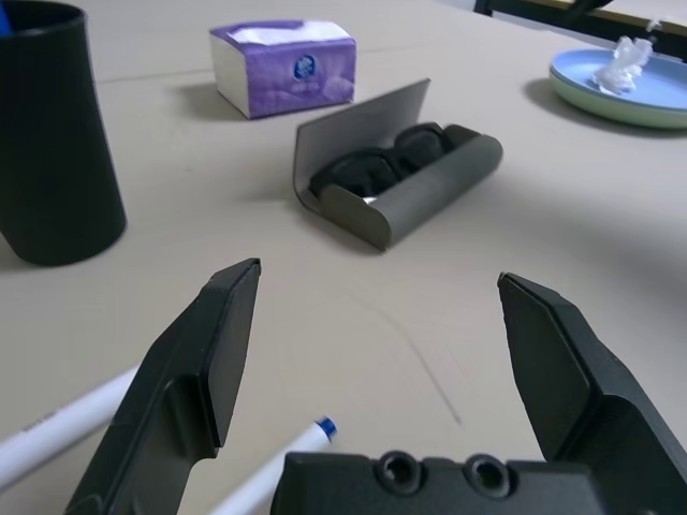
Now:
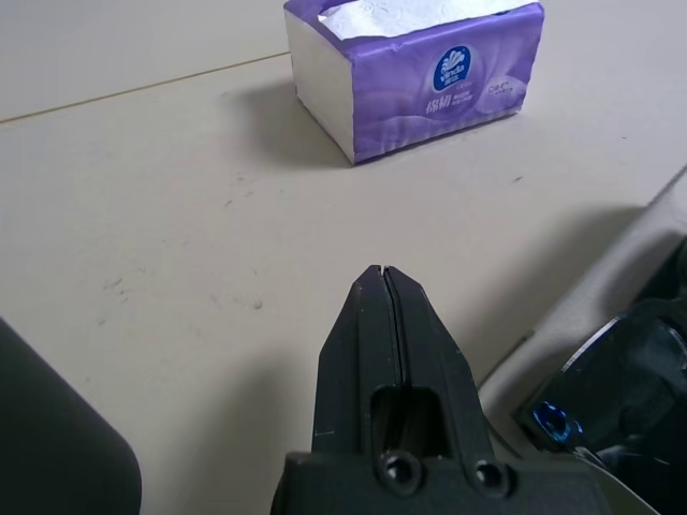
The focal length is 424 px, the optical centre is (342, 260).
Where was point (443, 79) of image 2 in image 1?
[300, 73]
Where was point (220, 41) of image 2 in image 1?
[164, 60]
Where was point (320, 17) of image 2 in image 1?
[229, 34]
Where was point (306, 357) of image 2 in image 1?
[214, 187]
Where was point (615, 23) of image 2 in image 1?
[425, 67]
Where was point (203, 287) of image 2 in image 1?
[156, 164]
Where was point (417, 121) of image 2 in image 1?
[286, 96]
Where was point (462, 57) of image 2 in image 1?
[310, 62]
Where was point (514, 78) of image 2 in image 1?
[345, 79]
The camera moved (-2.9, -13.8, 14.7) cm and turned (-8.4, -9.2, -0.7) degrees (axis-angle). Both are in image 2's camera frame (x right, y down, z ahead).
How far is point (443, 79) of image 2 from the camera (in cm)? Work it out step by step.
In image 1: (300, 73)
Lens distortion: small
Without the rotation = (300, 73) rotated by (8.4, 9.2, 0.7) degrees = (371, -7)
Disparity in y = -7 - 79 = -86 px
Pixels from centre = -7 - 260 = -267 px
Depth = (focal length × move down - pixels from centre × move ahead) / disparity = (424 × (-13.8) - (-267) × 14.7) / (-86) = (-5851.2 - (-3924.9)) / (-86) = -1926.3 / (-86) = 22.4 cm
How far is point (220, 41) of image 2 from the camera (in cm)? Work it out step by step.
In image 1: (164, 60)
Lens distortion: small
Without the rotation = (164, 60) rotated by (8.4, 9.2, 0.7) degrees = (231, -10)
Disparity in y = -10 - 41 = -51 px
Pixels from centre = -10 - 260 = -270 px
Depth = (focal length × move down - pixels from centre × move ahead) / disparity = (424 × (-13.8) - (-270) × 14.7) / (-51) = (-5851.2 - (-3969)) / (-51) = -1882.2 / (-51) = 36.9 cm
